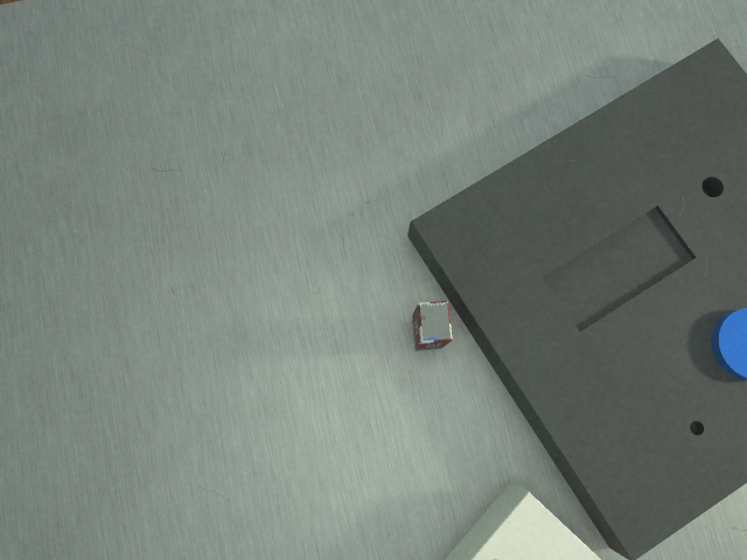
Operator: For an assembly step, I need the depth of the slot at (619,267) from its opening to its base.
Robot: 4 millimeters
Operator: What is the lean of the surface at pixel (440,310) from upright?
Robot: 90 degrees
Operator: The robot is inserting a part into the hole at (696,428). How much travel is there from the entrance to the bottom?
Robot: 7 millimeters
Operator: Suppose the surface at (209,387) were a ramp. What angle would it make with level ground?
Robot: 0 degrees
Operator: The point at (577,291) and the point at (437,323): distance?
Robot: 88 millimeters
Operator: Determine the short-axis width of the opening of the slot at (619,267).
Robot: 35 millimeters
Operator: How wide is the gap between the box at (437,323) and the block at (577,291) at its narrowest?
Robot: 11 millimeters
